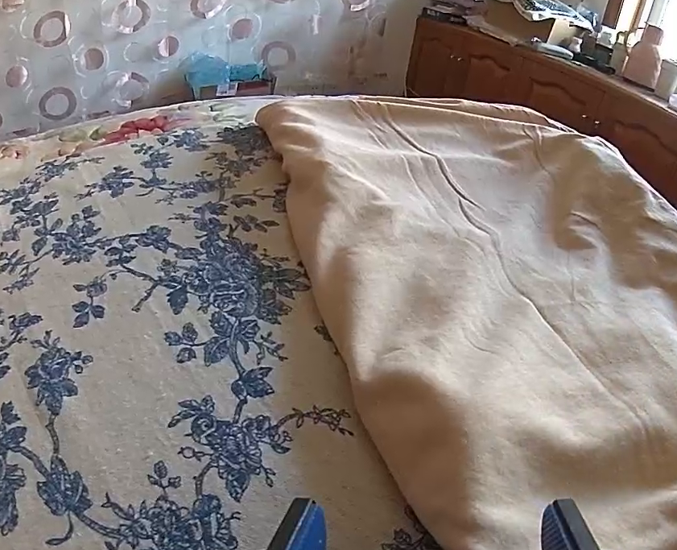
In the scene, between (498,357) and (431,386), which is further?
(498,357)

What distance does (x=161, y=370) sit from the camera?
18.4cm

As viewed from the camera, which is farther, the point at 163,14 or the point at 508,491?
the point at 163,14

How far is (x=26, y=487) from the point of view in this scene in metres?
0.14

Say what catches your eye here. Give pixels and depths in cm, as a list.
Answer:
- blue-flowered blanket [39, 349]: 19.0 cm
- beige garment [522, 333]: 19.3 cm

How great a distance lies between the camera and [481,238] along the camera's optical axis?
0.836 feet

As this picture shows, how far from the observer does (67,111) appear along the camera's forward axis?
171.0 cm

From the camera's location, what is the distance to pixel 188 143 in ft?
1.25

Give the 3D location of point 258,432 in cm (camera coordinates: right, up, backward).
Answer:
(-2.9, -5.2, -16.3)

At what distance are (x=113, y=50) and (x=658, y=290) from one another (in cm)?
202.5

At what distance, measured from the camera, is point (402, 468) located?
14.2cm

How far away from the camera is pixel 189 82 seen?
1.79 metres

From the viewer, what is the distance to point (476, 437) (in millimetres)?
138

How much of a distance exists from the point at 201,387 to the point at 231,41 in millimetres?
2004

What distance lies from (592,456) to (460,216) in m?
0.16

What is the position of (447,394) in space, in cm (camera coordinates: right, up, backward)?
(3.5, -3.8, -15.3)

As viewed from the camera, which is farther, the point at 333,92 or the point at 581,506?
the point at 333,92

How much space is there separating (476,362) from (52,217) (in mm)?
273
